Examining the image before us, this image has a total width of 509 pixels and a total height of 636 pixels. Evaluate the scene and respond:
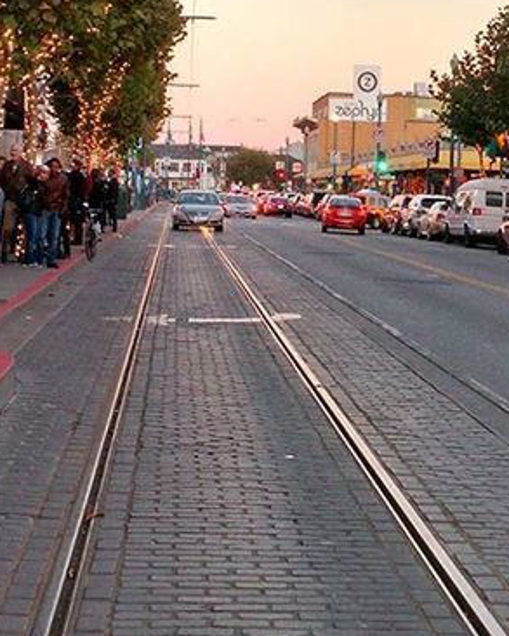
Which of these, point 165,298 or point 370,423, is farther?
point 165,298

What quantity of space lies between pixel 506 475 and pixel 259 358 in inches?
255

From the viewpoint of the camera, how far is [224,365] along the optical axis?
15459 millimetres

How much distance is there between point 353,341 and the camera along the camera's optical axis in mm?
17817

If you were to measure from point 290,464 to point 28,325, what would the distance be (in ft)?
29.9

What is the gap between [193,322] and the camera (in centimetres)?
1998

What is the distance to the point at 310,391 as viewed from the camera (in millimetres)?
13550

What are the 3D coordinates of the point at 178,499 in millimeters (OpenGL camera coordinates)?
(-430, -1025, -9044)

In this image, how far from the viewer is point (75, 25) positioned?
2109 centimetres

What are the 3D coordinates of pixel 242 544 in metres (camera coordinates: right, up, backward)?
(-0.06, -1.13, -7.94)

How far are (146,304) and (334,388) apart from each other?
30.0 ft

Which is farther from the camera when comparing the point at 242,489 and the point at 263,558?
the point at 242,489

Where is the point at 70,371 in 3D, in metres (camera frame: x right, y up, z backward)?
(-1.69, -0.49, -14.72)

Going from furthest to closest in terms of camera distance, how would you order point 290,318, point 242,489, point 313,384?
point 290,318
point 313,384
point 242,489

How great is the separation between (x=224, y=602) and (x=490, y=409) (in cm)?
616

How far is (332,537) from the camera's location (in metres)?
8.09

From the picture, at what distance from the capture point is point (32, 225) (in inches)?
1110

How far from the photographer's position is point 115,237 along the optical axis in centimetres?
4896

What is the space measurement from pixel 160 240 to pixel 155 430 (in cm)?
3653

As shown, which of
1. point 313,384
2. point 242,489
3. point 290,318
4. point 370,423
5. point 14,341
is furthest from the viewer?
point 290,318

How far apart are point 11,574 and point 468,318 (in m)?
14.4

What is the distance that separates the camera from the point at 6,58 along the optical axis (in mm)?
20369
